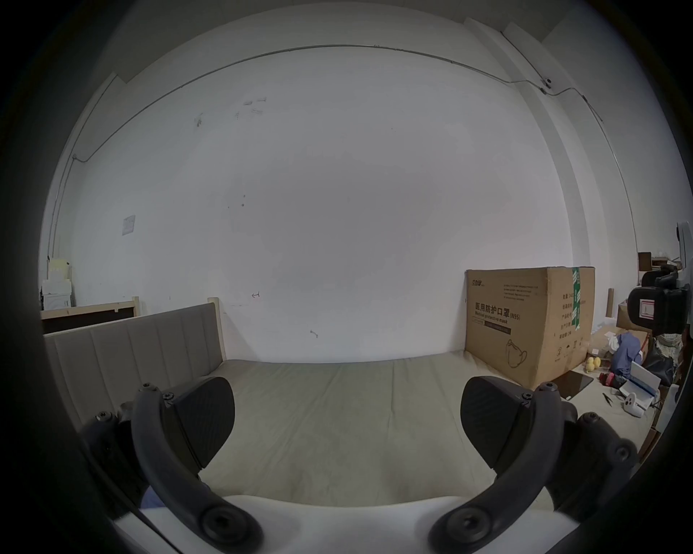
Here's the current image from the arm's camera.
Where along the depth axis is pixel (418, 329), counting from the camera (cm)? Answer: 111.6 cm
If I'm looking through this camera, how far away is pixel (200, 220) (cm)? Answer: 110.2 cm
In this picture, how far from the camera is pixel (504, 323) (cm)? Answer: 77.1 cm
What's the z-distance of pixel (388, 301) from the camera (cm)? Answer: 111.6 cm
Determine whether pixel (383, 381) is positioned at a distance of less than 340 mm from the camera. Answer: no
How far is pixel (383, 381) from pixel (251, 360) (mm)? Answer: 796 mm
